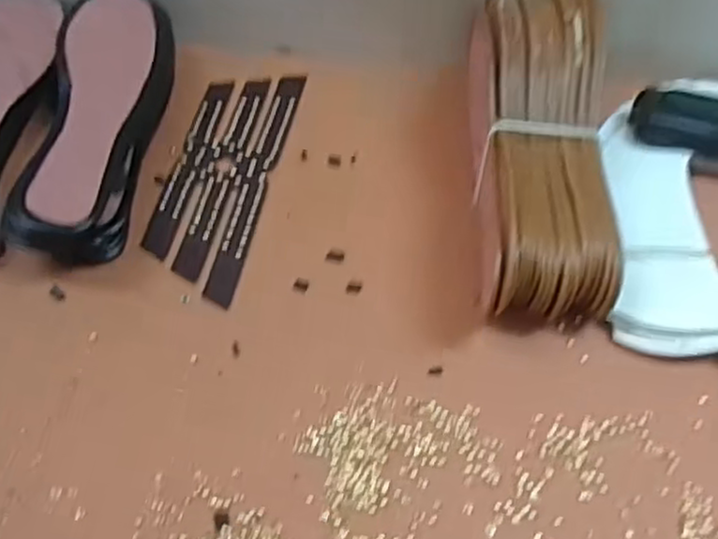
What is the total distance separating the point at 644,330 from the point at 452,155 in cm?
17.8

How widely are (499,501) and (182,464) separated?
0.175 m

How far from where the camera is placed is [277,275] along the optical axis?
1.493 feet

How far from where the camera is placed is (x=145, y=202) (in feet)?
1.533

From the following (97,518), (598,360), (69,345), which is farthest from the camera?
(598,360)

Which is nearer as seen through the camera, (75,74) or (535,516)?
(535,516)

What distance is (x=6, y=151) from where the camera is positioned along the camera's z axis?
1.516 ft

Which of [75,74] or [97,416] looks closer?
[97,416]

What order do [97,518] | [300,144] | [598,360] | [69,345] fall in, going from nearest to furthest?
[97,518], [69,345], [598,360], [300,144]

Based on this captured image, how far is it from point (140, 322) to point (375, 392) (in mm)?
147

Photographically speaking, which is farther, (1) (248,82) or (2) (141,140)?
(1) (248,82)

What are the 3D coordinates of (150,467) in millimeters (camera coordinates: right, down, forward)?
(-113, 107, 367)

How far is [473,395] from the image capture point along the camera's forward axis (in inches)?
16.51

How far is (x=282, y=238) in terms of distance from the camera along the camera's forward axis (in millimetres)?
472

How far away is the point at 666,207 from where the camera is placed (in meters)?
0.495

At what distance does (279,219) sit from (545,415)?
0.694 ft

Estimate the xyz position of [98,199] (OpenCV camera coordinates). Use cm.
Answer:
(-15.5, -4.1, 41.6)

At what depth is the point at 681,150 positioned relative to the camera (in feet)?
1.740

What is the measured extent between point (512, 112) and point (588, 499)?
0.802 ft

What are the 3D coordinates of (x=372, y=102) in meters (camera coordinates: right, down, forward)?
(0.009, -0.123, 0.552)

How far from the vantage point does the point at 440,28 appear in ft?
1.817

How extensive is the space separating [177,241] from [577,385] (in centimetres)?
26.6

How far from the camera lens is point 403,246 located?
0.480m
